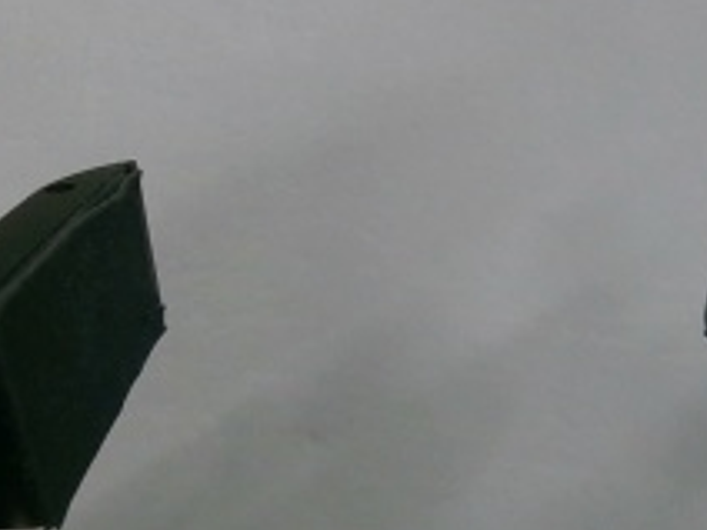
Operator: Depth reading at point (631, 215)? [cm] Format: JSON
Robot: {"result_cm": 14.8}
Operator: Tell me the depth offset from point (521, 498) to point (568, 215). [cm] Format: JSON
Robot: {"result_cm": 2.8}
Operator: Is it point (61, 265) or point (605, 115) that's farther from the camera? Format: JSON
Robot: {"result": "point (605, 115)"}
Operator: Need depth of point (121, 485) from the camera. [cm] Format: JSON
Robot: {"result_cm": 12.5}
